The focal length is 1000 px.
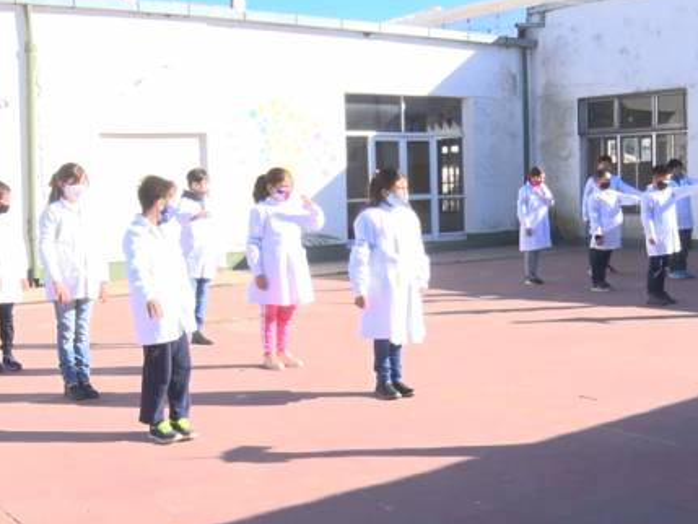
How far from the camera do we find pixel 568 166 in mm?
21240

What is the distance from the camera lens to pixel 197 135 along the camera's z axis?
16.7 meters

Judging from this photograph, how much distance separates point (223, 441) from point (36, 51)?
1031 centimetres

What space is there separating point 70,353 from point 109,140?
8.80 meters

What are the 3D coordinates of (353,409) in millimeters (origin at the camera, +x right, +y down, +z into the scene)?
(33, 1046, 7091)

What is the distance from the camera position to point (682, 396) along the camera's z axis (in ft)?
24.1

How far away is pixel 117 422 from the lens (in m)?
6.81

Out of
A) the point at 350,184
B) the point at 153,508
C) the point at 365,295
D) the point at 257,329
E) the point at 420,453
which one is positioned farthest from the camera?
the point at 350,184

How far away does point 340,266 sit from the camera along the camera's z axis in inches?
694

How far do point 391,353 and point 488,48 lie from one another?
576 inches

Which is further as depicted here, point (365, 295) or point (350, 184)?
point (350, 184)

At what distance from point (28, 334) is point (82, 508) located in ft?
20.5

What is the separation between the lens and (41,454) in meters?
6.04

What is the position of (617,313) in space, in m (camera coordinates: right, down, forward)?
(3.09, 0.59, 11.57)

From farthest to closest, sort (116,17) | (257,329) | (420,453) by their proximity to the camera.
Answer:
(116,17) > (257,329) > (420,453)

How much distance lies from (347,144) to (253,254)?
1055 centimetres

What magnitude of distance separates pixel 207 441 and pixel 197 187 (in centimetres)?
365

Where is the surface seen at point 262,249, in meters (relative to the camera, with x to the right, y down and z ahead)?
(-0.74, -0.11, 8.55)

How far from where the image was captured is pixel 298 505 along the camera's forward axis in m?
5.05

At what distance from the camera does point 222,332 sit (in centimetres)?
1062

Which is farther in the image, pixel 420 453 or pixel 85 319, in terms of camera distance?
pixel 85 319

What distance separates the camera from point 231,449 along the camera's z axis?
6102 millimetres

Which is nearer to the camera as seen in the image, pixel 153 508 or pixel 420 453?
pixel 153 508
